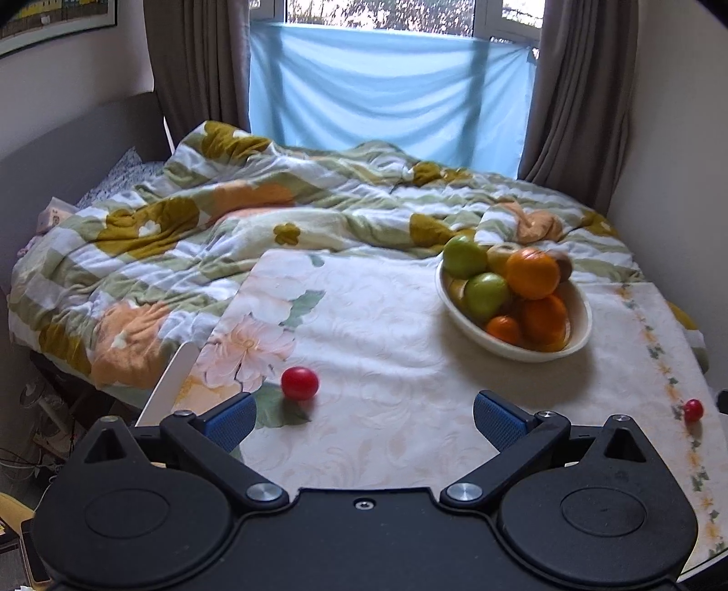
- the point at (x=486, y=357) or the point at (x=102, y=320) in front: the point at (x=486, y=357)
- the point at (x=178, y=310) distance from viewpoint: 598 millimetres
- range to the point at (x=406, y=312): 362 millimetres
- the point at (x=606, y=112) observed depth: 919 millimetres
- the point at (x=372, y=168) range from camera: 1036 millimetres
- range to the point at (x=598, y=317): 371 millimetres
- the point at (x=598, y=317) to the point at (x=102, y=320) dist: 898 millimetres
